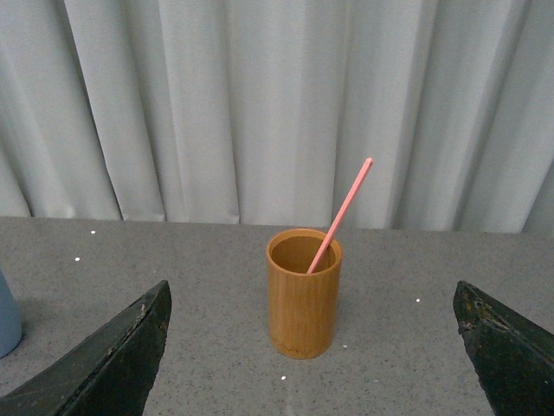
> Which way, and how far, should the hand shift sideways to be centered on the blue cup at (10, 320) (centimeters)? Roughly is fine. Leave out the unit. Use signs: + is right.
-32
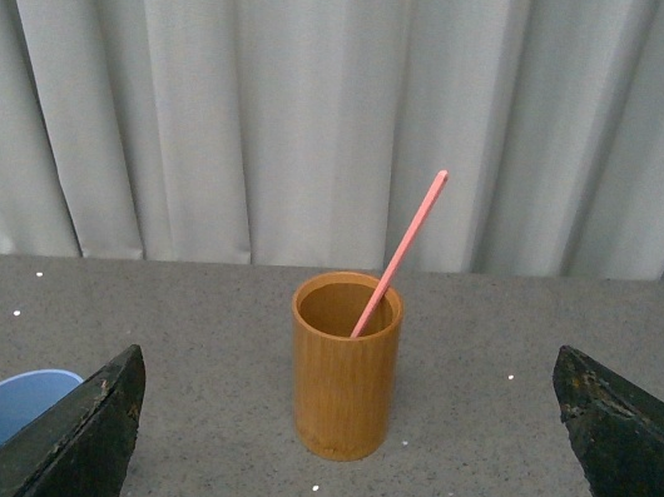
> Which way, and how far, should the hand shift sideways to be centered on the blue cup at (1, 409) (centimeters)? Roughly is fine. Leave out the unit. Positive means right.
-20
